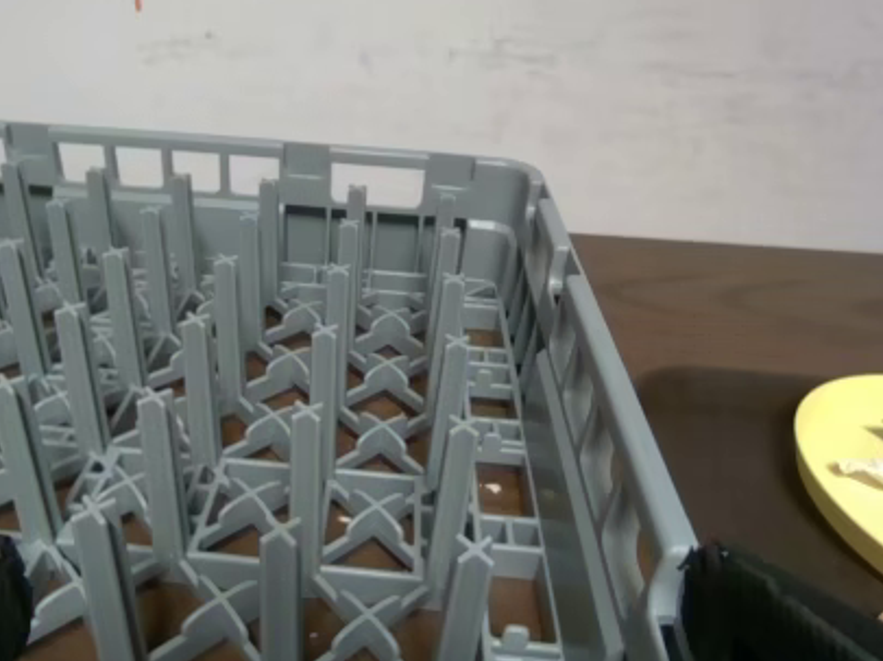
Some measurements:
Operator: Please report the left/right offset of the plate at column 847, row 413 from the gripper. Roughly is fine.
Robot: 27 cm to the right.
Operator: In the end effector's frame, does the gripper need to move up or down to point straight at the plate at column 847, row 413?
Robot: Down.
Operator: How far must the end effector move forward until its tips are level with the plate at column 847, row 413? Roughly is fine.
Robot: Roughly 25 cm.
